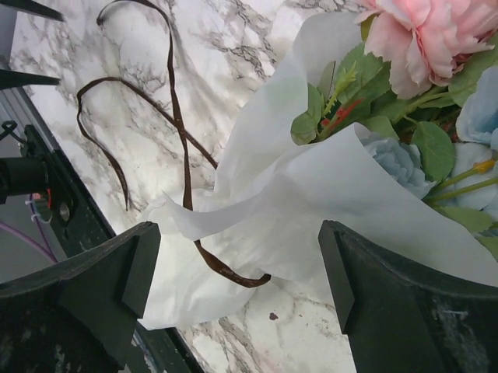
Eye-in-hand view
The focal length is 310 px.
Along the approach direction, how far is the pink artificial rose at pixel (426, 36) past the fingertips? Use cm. The axial distance from the jaws to the pink artificial rose at pixel (426, 36) is 6.1 centimetres.
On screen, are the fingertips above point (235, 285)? Yes.
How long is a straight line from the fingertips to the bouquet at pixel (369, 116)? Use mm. The bouquet at pixel (369, 116) lies roughly 110 millimetres from the fingertips.
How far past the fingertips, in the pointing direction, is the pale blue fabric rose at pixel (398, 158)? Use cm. Counting only the direction the gripper points, the pale blue fabric rose at pixel (398, 158) is ahead of the jaw tips by 3.4 centimetres.
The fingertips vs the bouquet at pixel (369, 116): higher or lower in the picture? The fingertips are lower in the picture.
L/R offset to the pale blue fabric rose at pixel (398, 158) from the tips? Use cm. Taken left-right from the claw, the pale blue fabric rose at pixel (398, 158) is located 8.4 centimetres right.
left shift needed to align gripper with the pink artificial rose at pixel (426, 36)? no
